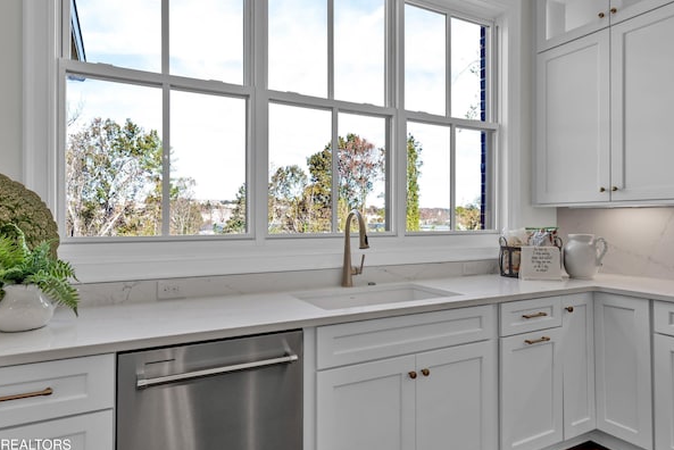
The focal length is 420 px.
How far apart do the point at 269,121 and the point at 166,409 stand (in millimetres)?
1433

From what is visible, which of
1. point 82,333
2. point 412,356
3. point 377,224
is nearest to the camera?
point 82,333

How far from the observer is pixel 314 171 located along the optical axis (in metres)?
2.30

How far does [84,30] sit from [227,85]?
0.63 metres

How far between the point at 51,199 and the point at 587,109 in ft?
9.24

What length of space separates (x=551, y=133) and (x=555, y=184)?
34cm

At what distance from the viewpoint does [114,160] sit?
1848 mm

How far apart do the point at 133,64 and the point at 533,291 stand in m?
2.15

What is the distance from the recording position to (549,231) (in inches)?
97.3

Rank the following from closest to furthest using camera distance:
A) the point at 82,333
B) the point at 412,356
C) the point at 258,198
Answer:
the point at 82,333 < the point at 412,356 < the point at 258,198

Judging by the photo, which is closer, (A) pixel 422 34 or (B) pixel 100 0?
(B) pixel 100 0

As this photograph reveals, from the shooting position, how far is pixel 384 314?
165cm

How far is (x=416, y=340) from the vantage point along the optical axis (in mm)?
1729

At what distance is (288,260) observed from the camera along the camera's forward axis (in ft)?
6.91

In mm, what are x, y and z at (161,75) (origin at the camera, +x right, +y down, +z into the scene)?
(-799, -682, 1919)

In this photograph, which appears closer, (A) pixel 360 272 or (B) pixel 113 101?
(B) pixel 113 101

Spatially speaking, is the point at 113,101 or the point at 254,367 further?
the point at 113,101

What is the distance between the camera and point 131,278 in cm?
176

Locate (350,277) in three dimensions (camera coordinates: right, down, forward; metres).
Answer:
(0.07, 0.27, 2.17)

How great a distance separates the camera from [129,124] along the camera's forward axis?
6.15 feet

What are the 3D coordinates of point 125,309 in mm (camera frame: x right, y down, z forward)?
(-822, 330, 1634)

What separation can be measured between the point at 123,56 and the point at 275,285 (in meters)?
1.25

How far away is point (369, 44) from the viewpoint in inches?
97.8
